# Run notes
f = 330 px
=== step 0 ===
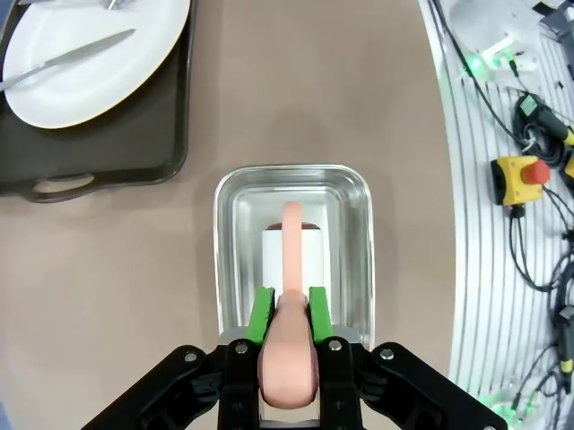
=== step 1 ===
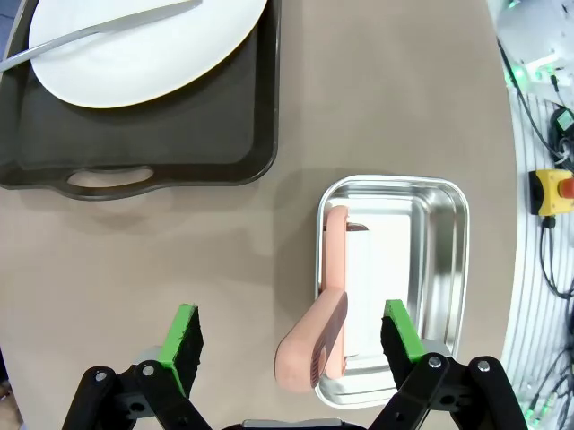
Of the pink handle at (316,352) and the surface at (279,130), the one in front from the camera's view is the pink handle at (316,352).
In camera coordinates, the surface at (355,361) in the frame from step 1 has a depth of 284 mm.
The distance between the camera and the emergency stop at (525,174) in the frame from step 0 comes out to 419 mm.
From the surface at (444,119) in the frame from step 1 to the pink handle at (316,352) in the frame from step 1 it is 268 mm.
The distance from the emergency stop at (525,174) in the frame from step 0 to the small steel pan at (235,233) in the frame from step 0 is 453 mm.
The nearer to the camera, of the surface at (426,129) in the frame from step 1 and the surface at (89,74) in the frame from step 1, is the surface at (89,74) in the frame from step 1.
